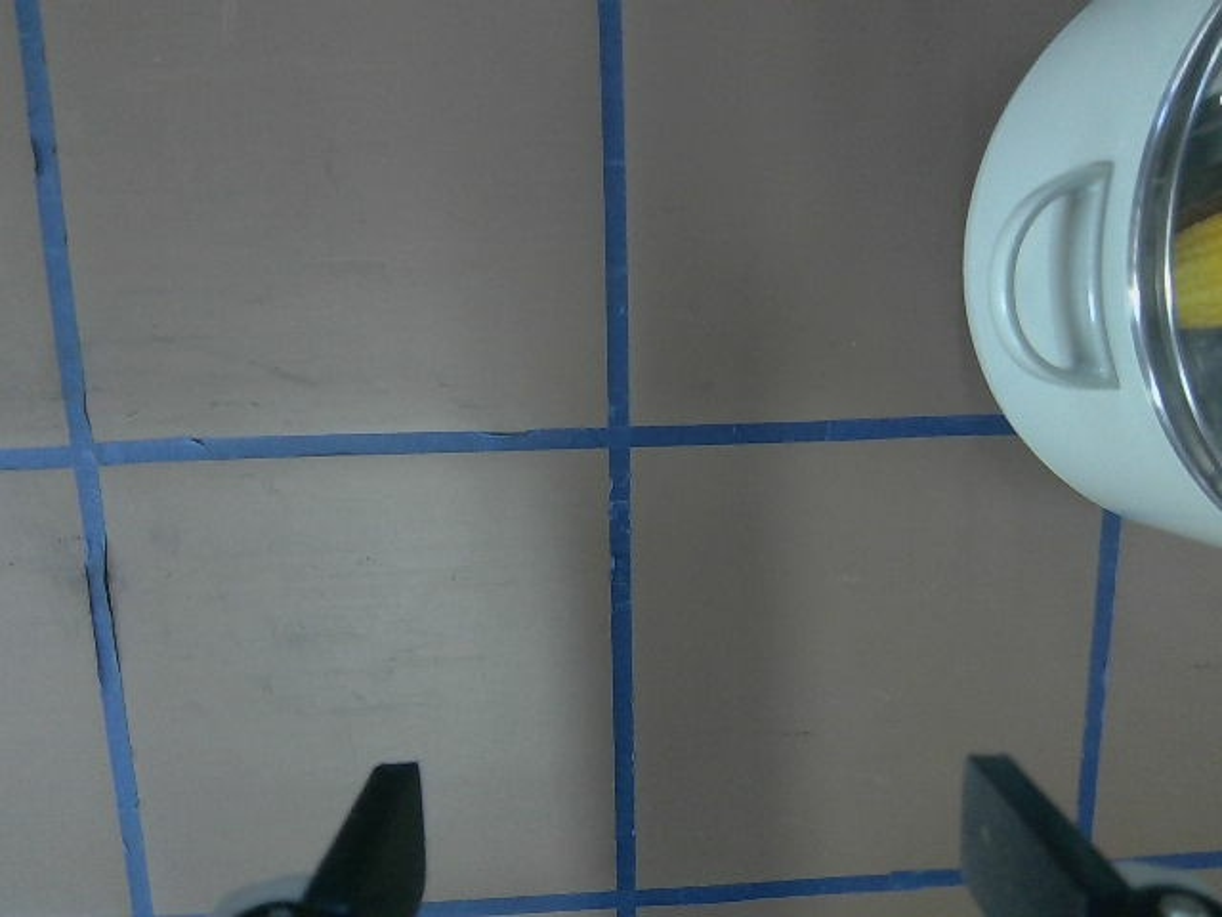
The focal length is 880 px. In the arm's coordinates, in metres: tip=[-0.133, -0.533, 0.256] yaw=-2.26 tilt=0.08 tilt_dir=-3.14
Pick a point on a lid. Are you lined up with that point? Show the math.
Lid: pixel (1190, 371)
Going straight down, the gripper lands at: (614, 494)
Error right in the picture ~ 0.179 m
Error up in the picture ~ 0.063 m
Picture right, in the arm's axes = (cos(yaw), sin(yaw)) = (cos(-2.26), sin(-2.26)) = (-0.636, -0.772)
Picture up, in the arm's axes = (-sin(yaw), cos(yaw)) = (0.772, -0.636)
Move = error right * picture right + error up * picture up = 0.179 * (-0.636, -0.772) + 0.063 * (0.772, -0.636) = (-0.065, -0.178) m
Target = tip + move = (-0.133, -0.533) + (-0.065, -0.178) = (-0.198, -0.711) m
Distance to move = sqrt((-0.065)**2 + (-0.178)**2) = 0.189 m
Lined up (within 0.02 m)? 0.189 >= 0.02, so no
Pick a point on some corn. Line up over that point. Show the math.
Corn: pixel (1194, 304)
Going straight down, the gripper lands at: (614, 494)
Error right in the picture ~ 0.214 m
Error up in the picture ~ 0.084 m
Picture right, in the arm's axes = (cos(yaw), sin(yaw)) = (cos(-2.26), sin(-2.26)) = (-0.636, -0.772)
Picture up, in the arm's axes = (-sin(yaw), cos(yaw)) = (0.772, -0.636)
Move = error right * picture right + error up * picture up = 0.214 * (-0.636, -0.772) + 0.084 * (0.772, -0.636) = (-0.071, -0.219) m
Target = tip + move = (-0.133, -0.533) + (-0.071, -0.219) = (-0.204, -0.752) m
Distance to move = sqrt((-0.071)**2 + (-0.219)**2) = 0.230 m
Lined up to begin with (within 0.02 m)? 0.230 >= 0.02, so no
